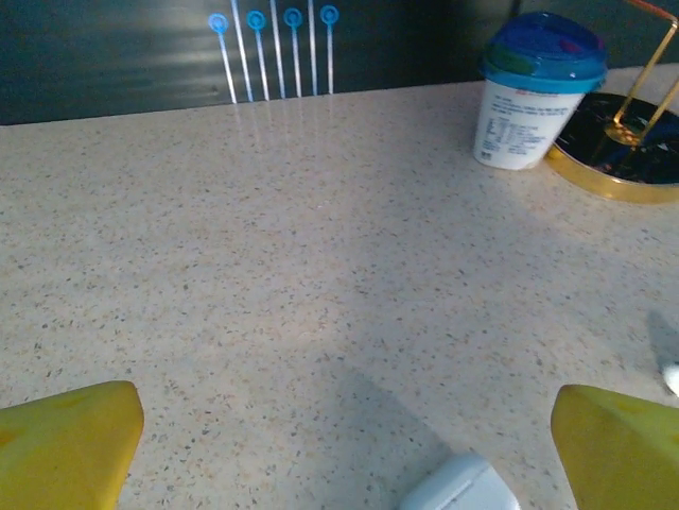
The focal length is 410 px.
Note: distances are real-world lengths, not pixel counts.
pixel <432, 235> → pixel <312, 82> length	241 millimetres
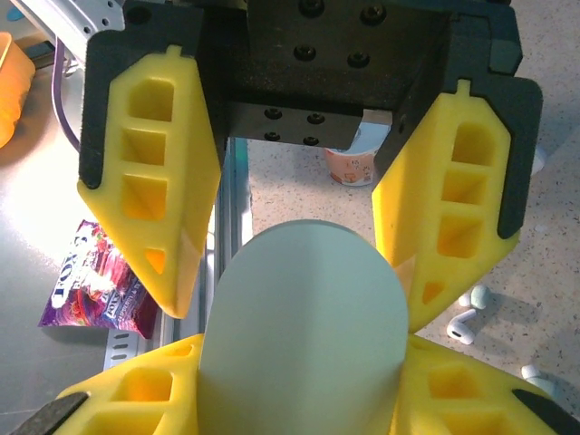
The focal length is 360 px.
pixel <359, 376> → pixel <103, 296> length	373 millimetres
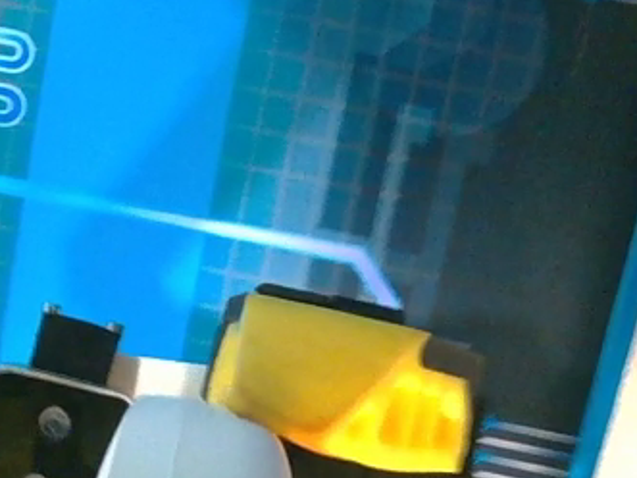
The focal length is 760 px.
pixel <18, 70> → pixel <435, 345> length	713 millimetres
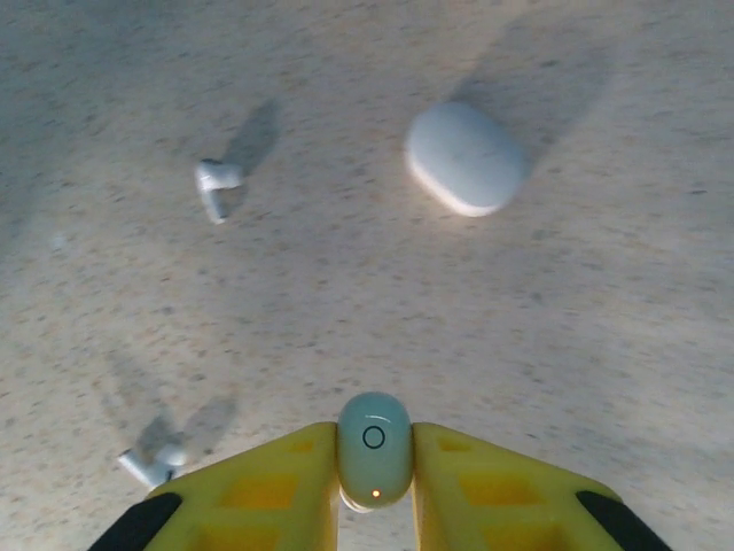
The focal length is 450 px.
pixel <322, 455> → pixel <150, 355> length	186 millimetres
